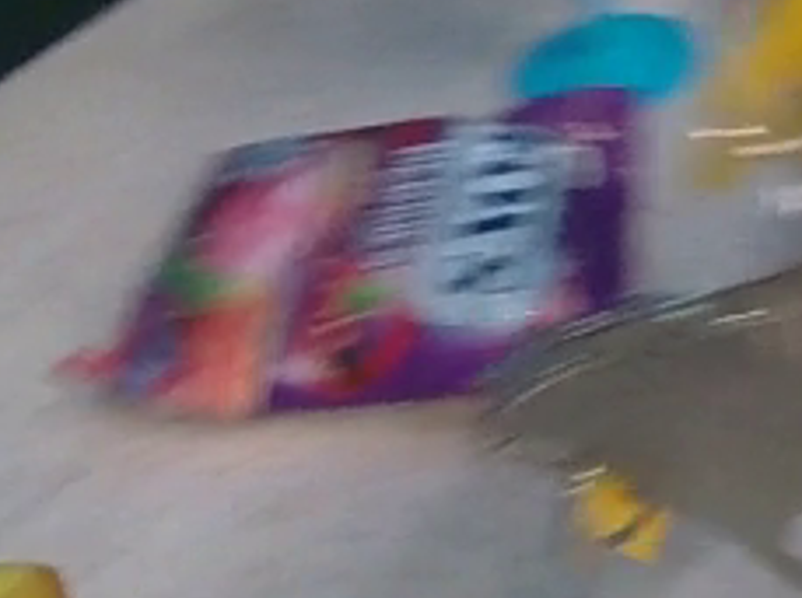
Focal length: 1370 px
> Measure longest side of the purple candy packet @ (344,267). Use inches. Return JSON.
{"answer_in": 5.9}
